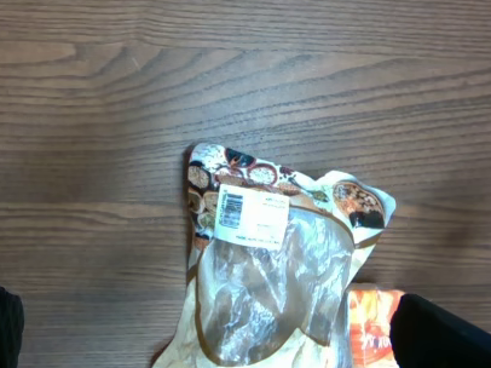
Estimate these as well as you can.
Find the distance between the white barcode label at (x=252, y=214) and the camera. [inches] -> The white barcode label at (x=252, y=214) lies at roughly 11 inches from the camera.
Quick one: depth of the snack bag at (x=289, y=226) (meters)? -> Measured from the camera, the snack bag at (x=289, y=226) is 0.27 meters away.
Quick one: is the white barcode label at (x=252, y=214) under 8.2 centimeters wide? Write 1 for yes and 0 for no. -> 1
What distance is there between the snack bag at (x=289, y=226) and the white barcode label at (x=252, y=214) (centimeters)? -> A straight line from the snack bag at (x=289, y=226) to the white barcode label at (x=252, y=214) would be 3 centimeters long.
